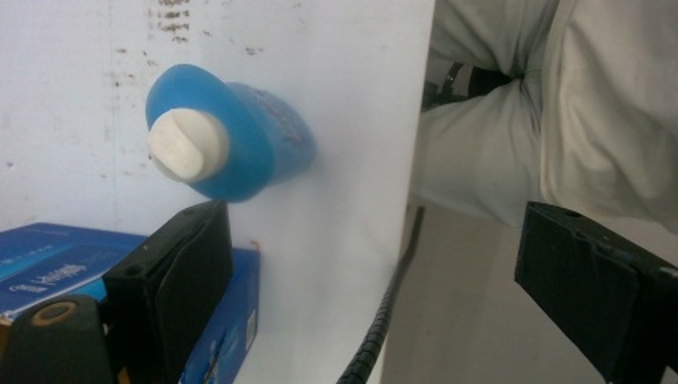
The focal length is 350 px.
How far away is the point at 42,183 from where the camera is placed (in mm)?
363

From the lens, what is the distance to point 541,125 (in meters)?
0.430

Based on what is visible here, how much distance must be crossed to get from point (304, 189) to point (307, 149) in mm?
40

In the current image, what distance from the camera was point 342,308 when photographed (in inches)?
14.52

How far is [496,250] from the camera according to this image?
0.990 m

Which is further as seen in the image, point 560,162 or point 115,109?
point 560,162

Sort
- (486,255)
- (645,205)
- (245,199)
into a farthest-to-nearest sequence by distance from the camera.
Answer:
(486,255), (645,205), (245,199)

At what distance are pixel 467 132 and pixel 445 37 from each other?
143 mm

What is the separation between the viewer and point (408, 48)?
0.320 m

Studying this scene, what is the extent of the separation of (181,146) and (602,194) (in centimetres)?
44.4

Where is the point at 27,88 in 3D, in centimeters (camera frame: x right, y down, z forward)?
(-31.2, -10.4, 34.6)

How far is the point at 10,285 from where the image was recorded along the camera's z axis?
0.779 feet

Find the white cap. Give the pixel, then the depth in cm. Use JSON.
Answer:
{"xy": [187, 144], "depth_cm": 14.3}

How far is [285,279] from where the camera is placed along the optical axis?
0.366 metres

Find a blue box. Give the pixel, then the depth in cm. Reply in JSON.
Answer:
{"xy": [48, 264], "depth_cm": 27.3}

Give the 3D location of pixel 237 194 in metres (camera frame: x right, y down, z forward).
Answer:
(-0.053, 0.001, 0.180)

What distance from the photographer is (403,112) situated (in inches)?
13.02

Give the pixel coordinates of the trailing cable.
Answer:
(376, 319)

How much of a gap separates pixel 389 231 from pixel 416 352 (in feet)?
2.825

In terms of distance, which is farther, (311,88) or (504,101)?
(504,101)
